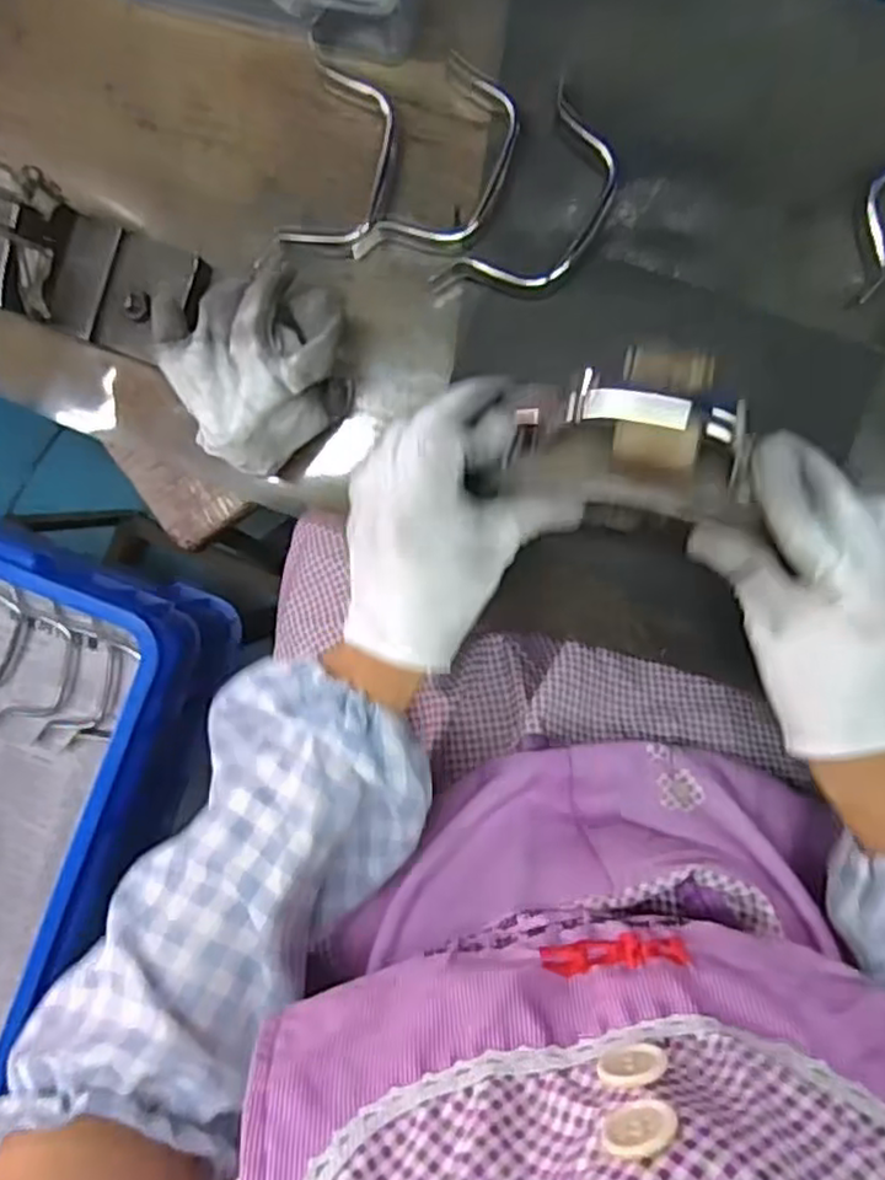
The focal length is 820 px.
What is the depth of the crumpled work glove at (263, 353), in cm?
42.1
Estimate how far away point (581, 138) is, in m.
0.404
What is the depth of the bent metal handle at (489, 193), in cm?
42.6
